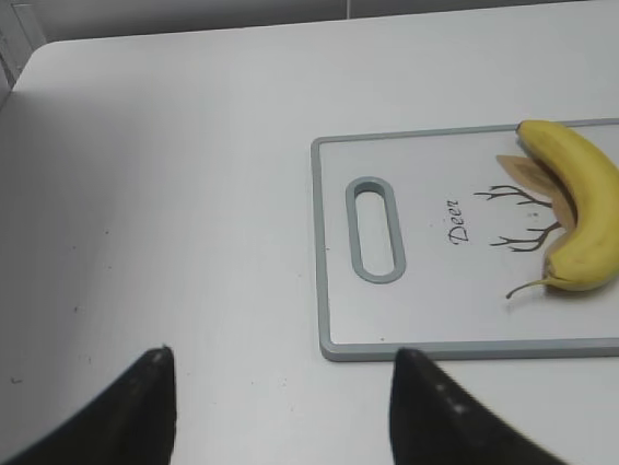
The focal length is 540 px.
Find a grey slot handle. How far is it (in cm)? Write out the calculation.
Pixel: (362, 185)
Edge pixels: (349, 234), (399, 226)
Apparent span = √((399 - 349)² + (234 - 226)²) = 51 px
Real span ≈ 4.0 cm
Distance = focal length · real span / apparent span = 540 · 4.0 / 51 = 42.4 cm
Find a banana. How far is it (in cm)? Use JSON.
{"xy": [583, 262], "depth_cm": 35.7}
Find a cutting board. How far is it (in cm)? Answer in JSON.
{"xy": [416, 272], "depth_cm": 39.4}
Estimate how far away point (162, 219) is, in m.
0.45
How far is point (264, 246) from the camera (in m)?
0.43
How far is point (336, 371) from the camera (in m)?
0.35
